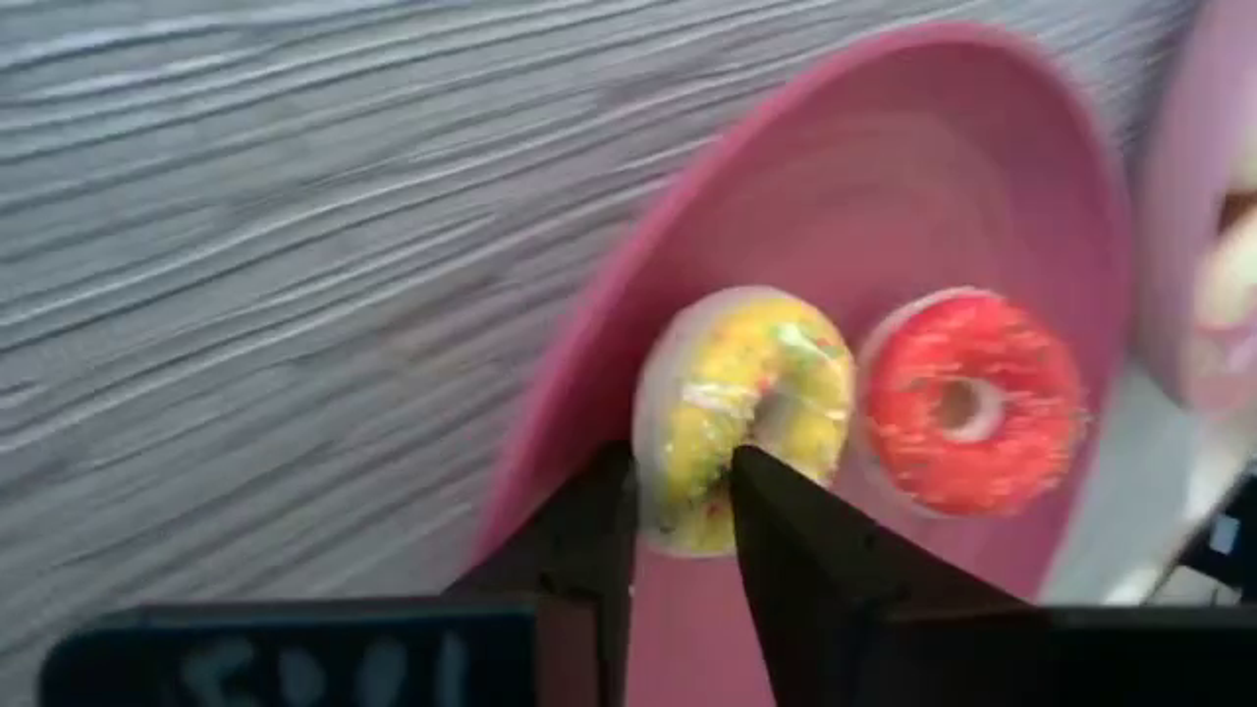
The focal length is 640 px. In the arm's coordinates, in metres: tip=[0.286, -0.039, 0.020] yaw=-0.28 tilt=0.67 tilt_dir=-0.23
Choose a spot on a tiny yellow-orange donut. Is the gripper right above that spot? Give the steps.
Tiny yellow-orange donut: pixel (747, 401)
Where the gripper would land: (692, 469)
Error right in the picture ≈ 0.006 m
Error up in the picture ≈ 0.013 m
Picture right, in the arm's axes = (cos(yaw), sin(yaw)) = (cos(-0.28), sin(-0.28)) = (0.961, -0.276)
Picture up, in the arm's axes = (-sin(yaw), cos(yaw)) = (0.276, 0.961)
Move = error right × picture right + error up × picture up = 0.006 × (0.961, -0.276) + 0.013 × (0.276, 0.961) = (0.009, 0.011) m
Goal = tip + move = (0.286, -0.039) + (0.009, 0.011) = (0.295, -0.028) m
Length of the move = √(0.009² + 0.011²) = 0.014 m
Lined up (within 0.02 m)? 0.014 < 0.02, so yes
